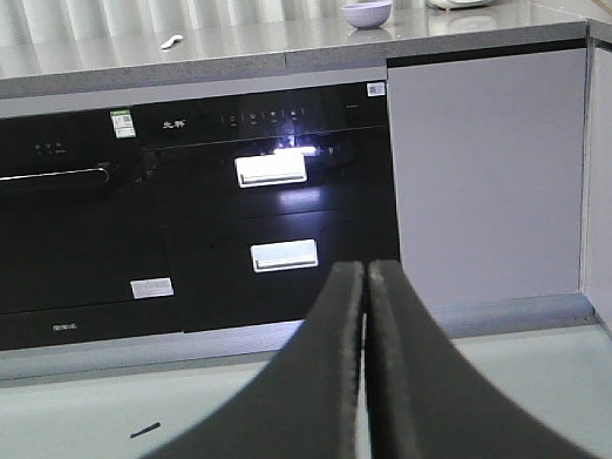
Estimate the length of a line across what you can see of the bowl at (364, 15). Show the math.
Real size ≈ 11.8 cm
Edges: (344, 17), (390, 13)
Size in pixels = √((390 - 344)² + (17 - 13)²) = 46 px
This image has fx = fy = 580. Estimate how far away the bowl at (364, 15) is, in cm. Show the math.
Distance from the camera = focal length × real size / size in pixels = 580 × 11.8 / 46 = 148.8 cm
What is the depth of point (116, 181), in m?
1.408
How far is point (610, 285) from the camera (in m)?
1.366
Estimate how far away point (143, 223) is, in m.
1.450
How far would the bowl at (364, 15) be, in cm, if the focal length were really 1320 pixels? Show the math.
Distance from the camera = focal length × real size / size in pixels = 1320 × 11.8 / 46 = 338.6 cm
